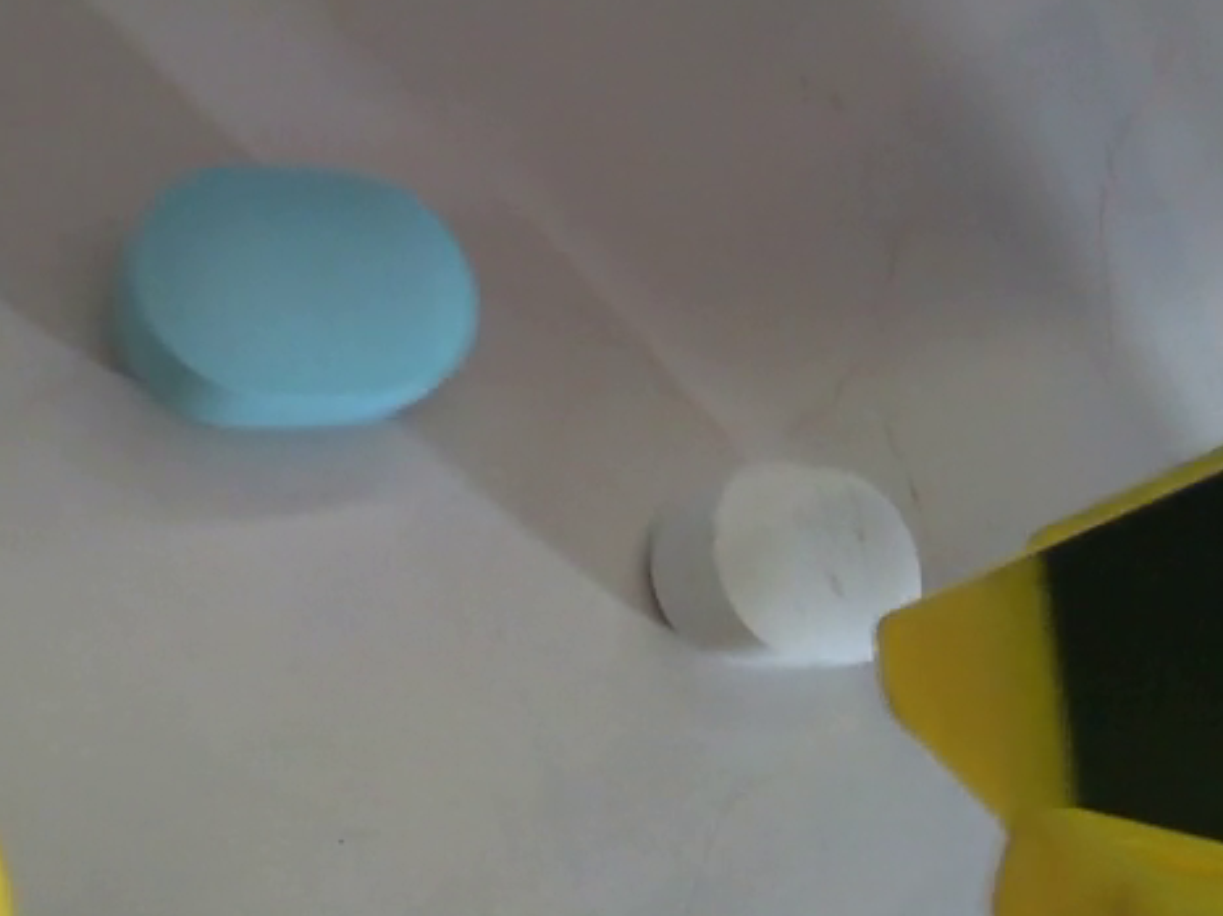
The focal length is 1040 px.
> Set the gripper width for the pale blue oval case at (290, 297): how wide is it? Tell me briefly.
Somewhere near 42 millimetres.
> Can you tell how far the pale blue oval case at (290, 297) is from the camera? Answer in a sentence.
I'd say 162 millimetres.
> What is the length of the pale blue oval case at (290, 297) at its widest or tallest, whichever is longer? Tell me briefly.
Probably 60 millimetres.
